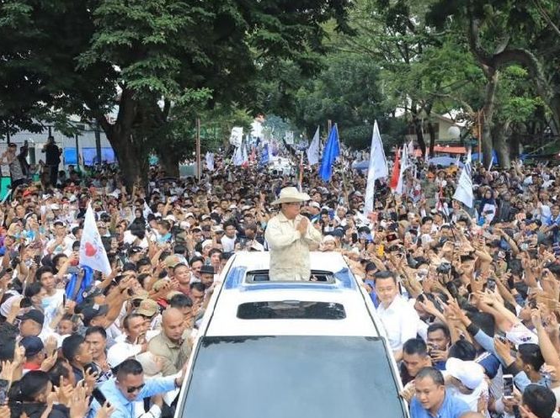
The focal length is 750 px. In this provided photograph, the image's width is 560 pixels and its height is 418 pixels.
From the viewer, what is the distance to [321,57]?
80.6ft

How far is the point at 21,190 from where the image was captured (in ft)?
59.8

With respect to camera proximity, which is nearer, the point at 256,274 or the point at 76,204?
the point at 256,274

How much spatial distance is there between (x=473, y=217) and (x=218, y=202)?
612cm

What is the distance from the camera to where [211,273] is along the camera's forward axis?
9.17 meters

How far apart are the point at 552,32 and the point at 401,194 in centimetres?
1028

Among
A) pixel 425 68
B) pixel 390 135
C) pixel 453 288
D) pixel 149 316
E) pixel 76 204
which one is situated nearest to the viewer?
pixel 149 316

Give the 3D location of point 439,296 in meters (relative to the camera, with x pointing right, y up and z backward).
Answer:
(1.63, -0.90, -7.61)

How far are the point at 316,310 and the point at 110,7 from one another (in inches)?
566

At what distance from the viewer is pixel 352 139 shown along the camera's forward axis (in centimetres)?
4398

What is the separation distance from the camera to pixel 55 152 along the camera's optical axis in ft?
77.8

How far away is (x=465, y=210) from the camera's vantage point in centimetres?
1764

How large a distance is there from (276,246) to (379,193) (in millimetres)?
15182

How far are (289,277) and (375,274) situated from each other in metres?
0.93

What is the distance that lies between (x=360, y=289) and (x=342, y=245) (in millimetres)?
6558

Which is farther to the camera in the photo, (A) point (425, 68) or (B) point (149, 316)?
(A) point (425, 68)

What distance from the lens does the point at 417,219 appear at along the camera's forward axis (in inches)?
612

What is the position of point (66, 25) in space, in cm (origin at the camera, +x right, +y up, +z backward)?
(-587, 505, -2067)

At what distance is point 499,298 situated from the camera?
669 cm

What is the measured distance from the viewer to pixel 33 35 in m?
19.2

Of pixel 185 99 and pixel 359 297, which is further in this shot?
pixel 185 99

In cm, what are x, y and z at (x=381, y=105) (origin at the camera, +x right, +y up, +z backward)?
(584, 598, -4352)

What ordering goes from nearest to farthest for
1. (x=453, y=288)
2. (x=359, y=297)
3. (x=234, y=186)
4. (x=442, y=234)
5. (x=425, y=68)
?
1. (x=359, y=297)
2. (x=453, y=288)
3. (x=442, y=234)
4. (x=234, y=186)
5. (x=425, y=68)
